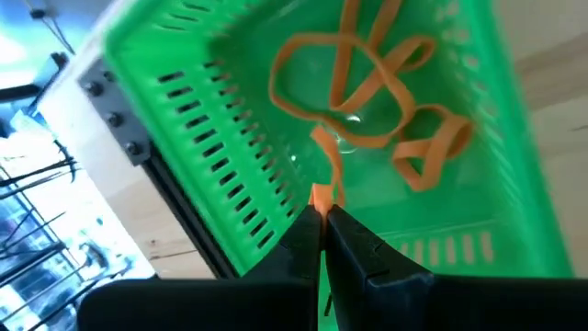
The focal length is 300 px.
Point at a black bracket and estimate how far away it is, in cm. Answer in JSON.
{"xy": [96, 81], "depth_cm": 16.9}
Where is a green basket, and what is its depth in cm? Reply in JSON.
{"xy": [193, 49], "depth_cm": 13.0}
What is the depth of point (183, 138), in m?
0.12
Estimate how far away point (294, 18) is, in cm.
12.6
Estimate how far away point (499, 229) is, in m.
0.12
